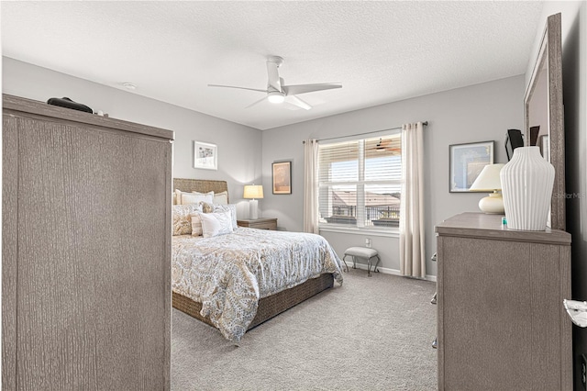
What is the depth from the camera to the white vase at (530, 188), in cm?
109.1
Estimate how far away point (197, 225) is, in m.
3.646
